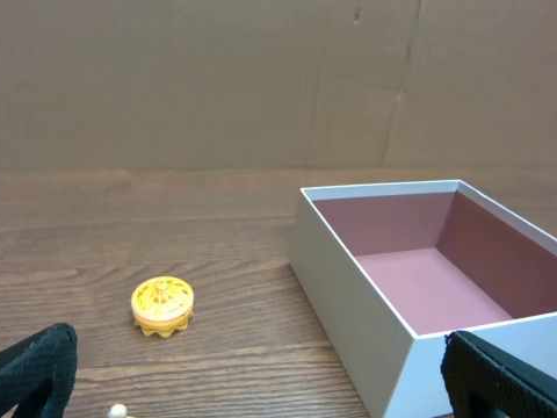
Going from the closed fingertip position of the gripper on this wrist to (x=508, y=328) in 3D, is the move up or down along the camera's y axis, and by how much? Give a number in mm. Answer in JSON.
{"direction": "down", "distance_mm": 38}

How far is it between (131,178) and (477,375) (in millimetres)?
550

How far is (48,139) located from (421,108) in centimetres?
59.4

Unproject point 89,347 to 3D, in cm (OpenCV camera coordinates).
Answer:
(-14.9, 11.0, 28.9)

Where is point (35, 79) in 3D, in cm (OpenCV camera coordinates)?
(-32.8, -17.5, 49.1)

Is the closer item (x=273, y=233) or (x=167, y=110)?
(x=273, y=233)

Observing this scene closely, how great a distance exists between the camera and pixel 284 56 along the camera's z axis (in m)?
0.555

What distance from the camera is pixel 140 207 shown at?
19.11 inches

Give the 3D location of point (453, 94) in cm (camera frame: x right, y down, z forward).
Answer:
(29.6, -19.4, 65.1)

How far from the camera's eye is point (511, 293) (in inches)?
14.63

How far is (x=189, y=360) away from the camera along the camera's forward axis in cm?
29.0

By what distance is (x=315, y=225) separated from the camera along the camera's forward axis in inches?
13.26

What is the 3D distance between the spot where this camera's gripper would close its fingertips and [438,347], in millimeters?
165

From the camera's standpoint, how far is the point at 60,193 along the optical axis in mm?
499

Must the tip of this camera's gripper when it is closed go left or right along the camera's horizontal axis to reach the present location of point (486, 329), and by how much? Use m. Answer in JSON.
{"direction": "right", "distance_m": 0.128}

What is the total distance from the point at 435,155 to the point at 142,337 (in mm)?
601

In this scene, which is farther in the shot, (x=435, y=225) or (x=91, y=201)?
(x=91, y=201)

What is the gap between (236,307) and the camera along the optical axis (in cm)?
34.6

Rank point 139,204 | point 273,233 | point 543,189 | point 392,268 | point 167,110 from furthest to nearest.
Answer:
point 543,189, point 167,110, point 139,204, point 273,233, point 392,268

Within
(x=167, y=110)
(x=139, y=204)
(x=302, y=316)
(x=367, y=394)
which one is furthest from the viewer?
(x=167, y=110)

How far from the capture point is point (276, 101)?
58.4 centimetres

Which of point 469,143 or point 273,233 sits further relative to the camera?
point 469,143

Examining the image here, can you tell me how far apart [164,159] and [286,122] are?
0.202m

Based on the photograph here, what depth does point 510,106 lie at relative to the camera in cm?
68.8

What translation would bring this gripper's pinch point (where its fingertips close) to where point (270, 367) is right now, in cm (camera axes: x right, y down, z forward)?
(-0.1, 9.0, 19.8)

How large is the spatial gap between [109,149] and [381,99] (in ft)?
1.435
